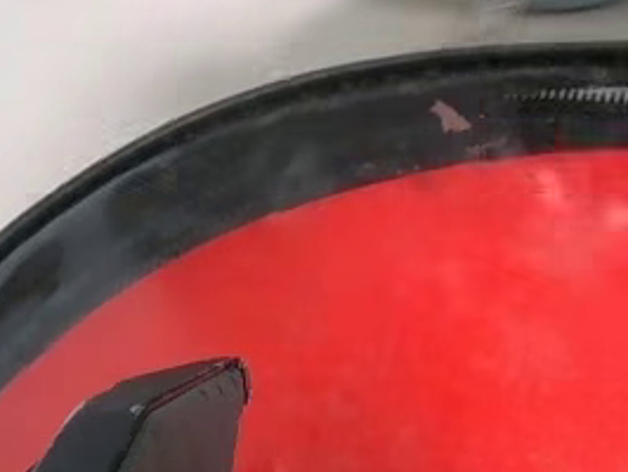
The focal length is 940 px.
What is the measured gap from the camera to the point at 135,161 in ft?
0.532

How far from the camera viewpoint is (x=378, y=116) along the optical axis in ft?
0.530

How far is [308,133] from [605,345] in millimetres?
67

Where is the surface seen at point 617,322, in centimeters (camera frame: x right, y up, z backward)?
(4.1, -1.2, -12.2)

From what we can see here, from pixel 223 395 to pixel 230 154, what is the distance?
2.87 inches

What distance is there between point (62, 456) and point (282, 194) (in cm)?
9.0

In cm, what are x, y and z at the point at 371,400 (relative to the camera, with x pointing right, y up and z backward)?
(0.8, -2.2, -12.3)

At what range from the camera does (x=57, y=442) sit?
0.078 meters

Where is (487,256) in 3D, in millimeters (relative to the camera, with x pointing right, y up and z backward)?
(26, -3, -140)

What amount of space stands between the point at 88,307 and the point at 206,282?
18 millimetres

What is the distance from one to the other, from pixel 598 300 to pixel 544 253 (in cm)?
1.4

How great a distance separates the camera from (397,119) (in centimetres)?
16.1

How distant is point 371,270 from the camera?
5.68 inches

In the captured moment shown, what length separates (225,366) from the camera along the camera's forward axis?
0.323 feet

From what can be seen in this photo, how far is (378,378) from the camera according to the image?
4.93 inches

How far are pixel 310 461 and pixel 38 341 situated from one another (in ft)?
0.166

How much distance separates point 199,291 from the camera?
14.9 centimetres

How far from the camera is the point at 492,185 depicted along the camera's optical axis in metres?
0.152
